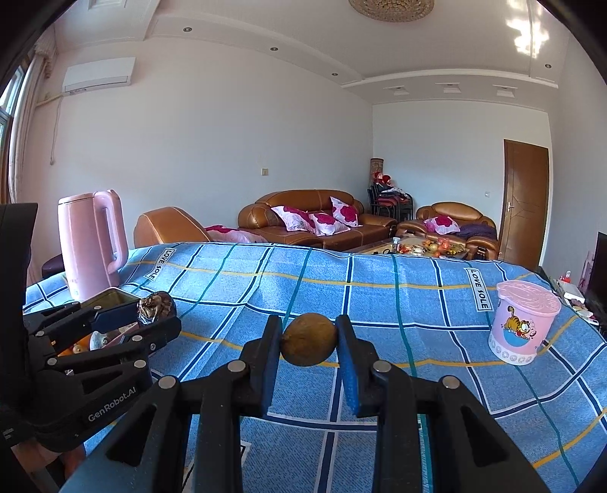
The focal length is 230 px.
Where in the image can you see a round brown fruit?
[309,338]

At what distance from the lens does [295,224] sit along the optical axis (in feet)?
7.66

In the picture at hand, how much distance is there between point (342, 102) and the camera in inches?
131.63

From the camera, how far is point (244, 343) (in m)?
0.26

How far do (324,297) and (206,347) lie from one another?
7.36 inches

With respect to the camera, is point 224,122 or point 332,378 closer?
point 332,378

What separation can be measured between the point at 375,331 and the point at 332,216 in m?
2.69

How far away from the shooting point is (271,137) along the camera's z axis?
266.4 cm

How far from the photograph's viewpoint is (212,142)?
2170 mm

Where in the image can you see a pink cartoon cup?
(522, 326)

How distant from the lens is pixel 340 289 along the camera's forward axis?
0.36m

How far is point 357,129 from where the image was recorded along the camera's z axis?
3.75 meters

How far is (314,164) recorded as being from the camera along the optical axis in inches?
128.47

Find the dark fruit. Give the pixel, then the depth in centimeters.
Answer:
[158,306], 15.1 centimeters

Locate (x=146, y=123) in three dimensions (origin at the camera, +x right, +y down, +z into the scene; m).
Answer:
(-1.583, -1.371, 1.599)

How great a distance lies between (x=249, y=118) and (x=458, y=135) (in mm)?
3414

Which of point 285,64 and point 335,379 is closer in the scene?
point 335,379

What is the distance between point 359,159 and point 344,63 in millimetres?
1842

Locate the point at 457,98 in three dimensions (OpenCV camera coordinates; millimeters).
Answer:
(2649, -2862, 2671)

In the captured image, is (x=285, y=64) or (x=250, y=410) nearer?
(x=250, y=410)
